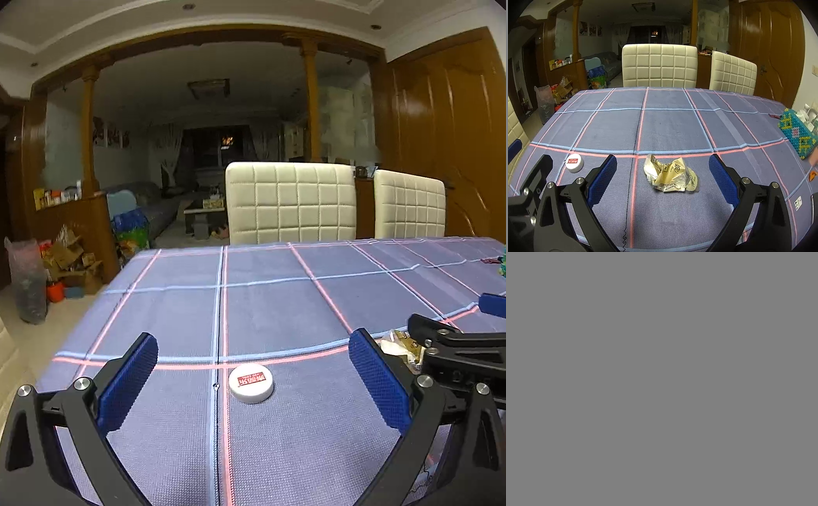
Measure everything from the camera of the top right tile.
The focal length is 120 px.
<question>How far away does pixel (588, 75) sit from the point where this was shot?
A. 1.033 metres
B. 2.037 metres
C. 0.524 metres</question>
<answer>B</answer>
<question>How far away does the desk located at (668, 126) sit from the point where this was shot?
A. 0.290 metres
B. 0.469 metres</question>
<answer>A</answer>
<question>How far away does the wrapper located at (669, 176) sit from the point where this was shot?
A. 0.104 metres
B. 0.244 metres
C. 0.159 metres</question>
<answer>C</answer>
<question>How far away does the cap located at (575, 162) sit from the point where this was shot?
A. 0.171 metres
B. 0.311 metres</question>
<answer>A</answer>
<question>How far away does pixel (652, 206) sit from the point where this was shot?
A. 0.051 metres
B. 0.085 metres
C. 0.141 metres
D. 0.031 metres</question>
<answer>C</answer>
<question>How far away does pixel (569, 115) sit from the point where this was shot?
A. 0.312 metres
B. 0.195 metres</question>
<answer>A</answer>
